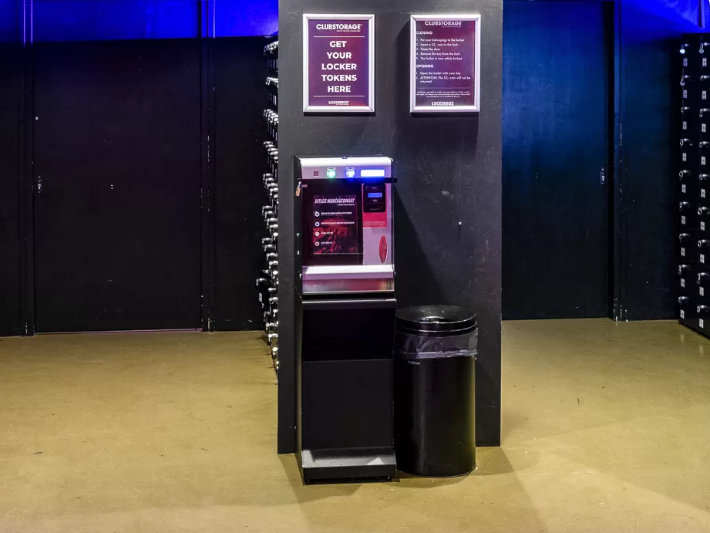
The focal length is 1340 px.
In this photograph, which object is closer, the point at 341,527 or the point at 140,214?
the point at 341,527

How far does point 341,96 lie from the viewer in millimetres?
6186

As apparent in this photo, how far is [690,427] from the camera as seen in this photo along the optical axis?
22.3ft

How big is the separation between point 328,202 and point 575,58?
447cm

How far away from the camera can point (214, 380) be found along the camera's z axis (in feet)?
26.7

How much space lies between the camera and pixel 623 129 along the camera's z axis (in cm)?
969

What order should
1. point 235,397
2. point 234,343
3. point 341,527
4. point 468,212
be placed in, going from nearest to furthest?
point 341,527, point 468,212, point 235,397, point 234,343

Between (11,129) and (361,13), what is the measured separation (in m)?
4.23

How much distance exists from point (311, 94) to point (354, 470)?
1.71m

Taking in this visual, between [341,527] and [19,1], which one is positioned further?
[19,1]

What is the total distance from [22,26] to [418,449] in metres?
5.10

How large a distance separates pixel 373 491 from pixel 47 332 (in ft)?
14.9

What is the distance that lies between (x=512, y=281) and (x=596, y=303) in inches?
26.1

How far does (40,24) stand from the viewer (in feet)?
31.7

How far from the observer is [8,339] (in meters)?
9.65

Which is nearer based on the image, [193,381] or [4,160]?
[193,381]

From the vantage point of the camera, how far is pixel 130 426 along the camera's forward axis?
7152 millimetres

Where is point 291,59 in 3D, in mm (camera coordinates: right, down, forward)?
(-285, -943, 6173)

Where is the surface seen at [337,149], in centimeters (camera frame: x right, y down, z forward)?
(-8, -54, 624)

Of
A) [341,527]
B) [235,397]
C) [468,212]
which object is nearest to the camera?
[341,527]

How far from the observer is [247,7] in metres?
9.70

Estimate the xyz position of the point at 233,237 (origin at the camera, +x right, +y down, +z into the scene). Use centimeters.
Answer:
(-85, -21, 964)

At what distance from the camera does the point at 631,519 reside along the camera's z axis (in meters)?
5.36
